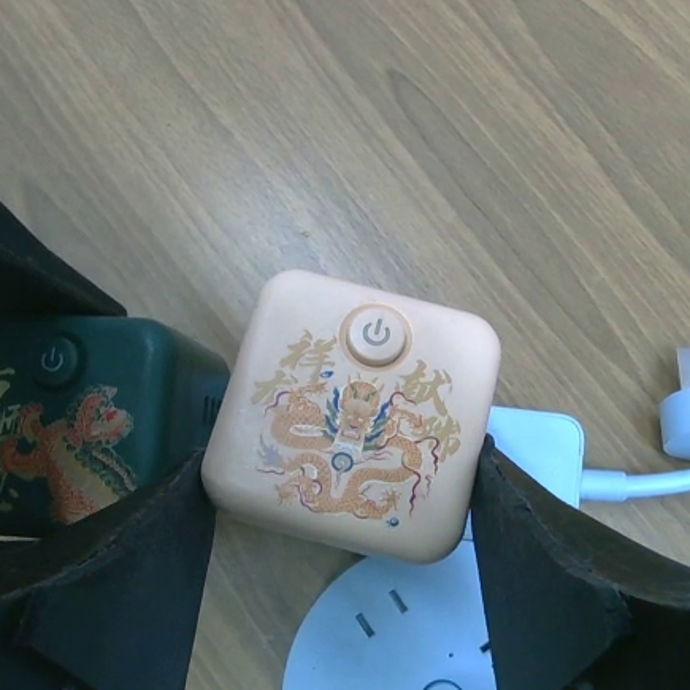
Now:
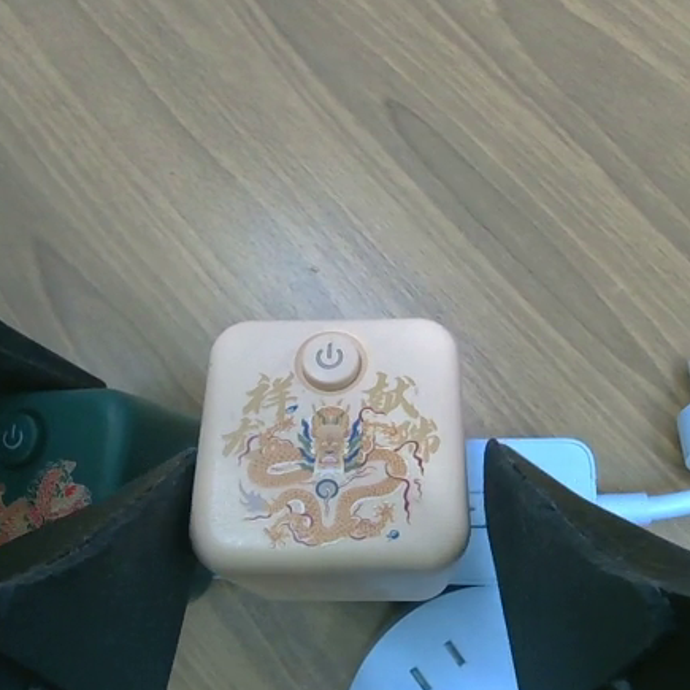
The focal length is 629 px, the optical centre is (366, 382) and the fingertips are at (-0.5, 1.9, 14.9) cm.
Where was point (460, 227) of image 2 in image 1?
[453, 204]
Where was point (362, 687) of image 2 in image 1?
[309, 629]
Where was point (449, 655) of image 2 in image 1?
[393, 603]
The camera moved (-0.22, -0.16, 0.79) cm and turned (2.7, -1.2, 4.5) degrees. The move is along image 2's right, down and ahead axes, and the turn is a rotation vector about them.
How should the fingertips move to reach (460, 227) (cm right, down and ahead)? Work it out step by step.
Match in image 1: (453, 204)
Lens distortion: small
Corrected for the turn = (453, 204) rotated by (-2.7, 1.2, -4.5) degrees = (452, 228)
Parallax in x = 452 − 460 = -8 px, too small to triangulate
Depth by eye ≈ 23.9 cm
Right of the camera = (x − centre x) × depth ÷ focal length = (460 − 366) × 23.9 ÷ 629 = 3.6 cm
Down from the camera = (y − centre y) × depth ÷ focal length = (227 − 382) × 23.9 ÷ 629 = -5.9 cm
From the fingertips = (right, down, depth) − fingertips = (3.6, -5.9, 23.9) − (-0.5, 1.9, 14.9) = (4.1, -7.8, 9.0) cm
Is that point where the fingertips would close? no
